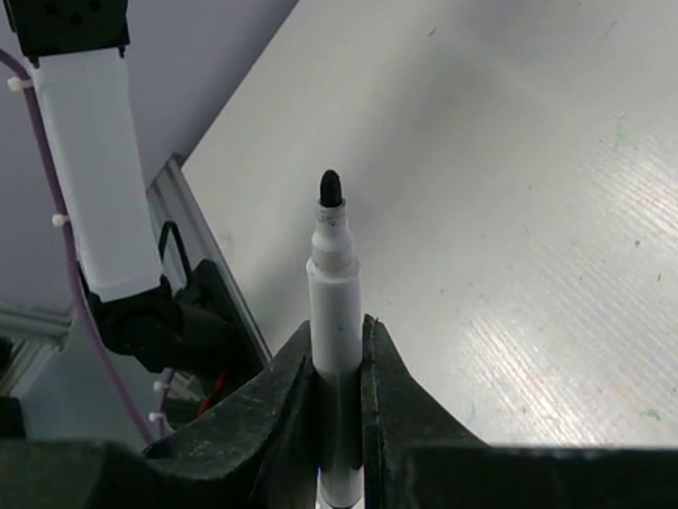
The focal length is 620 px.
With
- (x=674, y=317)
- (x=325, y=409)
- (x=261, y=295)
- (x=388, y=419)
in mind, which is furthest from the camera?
(x=261, y=295)

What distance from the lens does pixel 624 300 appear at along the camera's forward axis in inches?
14.41

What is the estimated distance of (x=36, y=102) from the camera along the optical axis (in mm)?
407

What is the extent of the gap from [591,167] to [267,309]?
0.322m

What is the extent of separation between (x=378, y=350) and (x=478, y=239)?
0.349 m

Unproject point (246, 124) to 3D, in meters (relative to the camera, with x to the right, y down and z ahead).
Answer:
(-0.106, -0.150, 0.712)

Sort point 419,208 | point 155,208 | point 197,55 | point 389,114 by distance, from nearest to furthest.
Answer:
point 419,208 < point 389,114 < point 197,55 < point 155,208

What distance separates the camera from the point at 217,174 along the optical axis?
723 mm

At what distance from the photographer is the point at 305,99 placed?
647 mm

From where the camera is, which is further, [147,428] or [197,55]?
[197,55]

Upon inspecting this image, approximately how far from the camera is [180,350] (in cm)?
54.6

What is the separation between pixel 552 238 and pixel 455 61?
191 mm

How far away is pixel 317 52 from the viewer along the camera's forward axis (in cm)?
65.5

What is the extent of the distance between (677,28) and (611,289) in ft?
0.587

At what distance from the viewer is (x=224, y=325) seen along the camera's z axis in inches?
23.21

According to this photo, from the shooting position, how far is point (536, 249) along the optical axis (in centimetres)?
41.6

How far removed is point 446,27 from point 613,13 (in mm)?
151

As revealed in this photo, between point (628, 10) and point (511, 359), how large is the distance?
0.257 meters

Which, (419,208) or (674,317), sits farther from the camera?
(419,208)

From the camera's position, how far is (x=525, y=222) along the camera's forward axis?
42.8cm

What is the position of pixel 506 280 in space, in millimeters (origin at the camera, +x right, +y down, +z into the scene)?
(117, 18, 425)

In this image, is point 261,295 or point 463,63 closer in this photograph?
point 463,63

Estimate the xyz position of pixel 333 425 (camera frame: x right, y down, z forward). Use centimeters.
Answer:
(-0.1, 3.2, 11.5)
